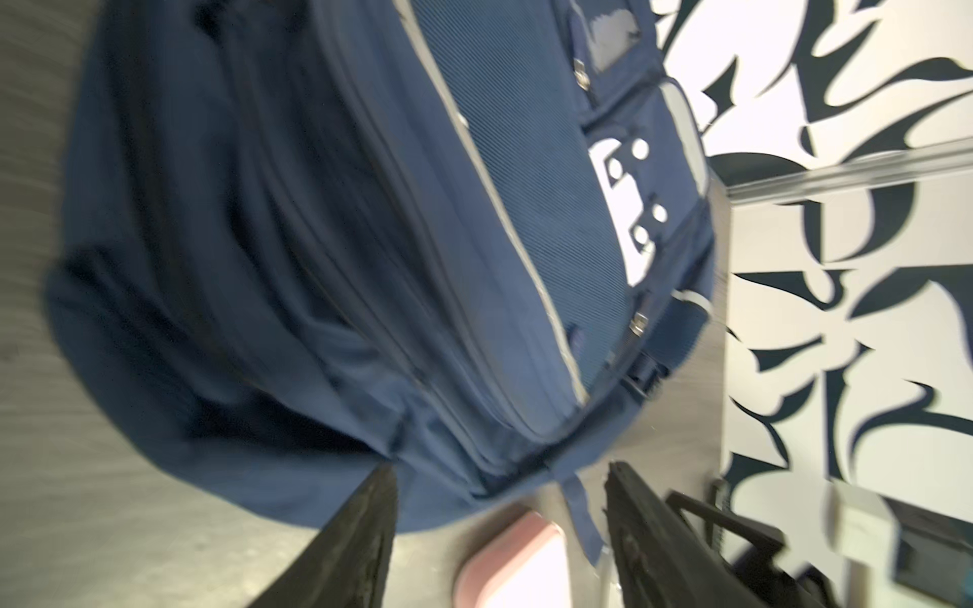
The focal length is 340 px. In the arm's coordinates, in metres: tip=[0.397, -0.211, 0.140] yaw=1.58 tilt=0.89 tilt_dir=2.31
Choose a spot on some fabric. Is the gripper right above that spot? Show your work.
Fabric: at (368, 237)
Spot straight below the gripper: (384, 428)
Error right in the image ≈ -0.014 m
Error up in the image ≈ 0.074 m
Image right, in the arm's axes = (cos(yaw), sin(yaw)) = (cos(1.58), sin(1.58)) = (-0.009, 1.000)
Image up, in the arm's axes = (-sin(yaw), cos(yaw)) = (-1.000, -0.009)
Move = error right · image right + error up · image up = -0.014 · (-0.009, 1.000) + 0.074 · (-1.000, -0.009) = (-0.074, -0.015) m
Goal = tip + move = (0.397, -0.211) + (-0.074, -0.015) = (0.323, -0.226) m
Length of the move = √((-0.074)² + (-0.015)²) = 0.076 m
Lined up (within 0.02 m)? 0.076 ≥ 0.02, so no
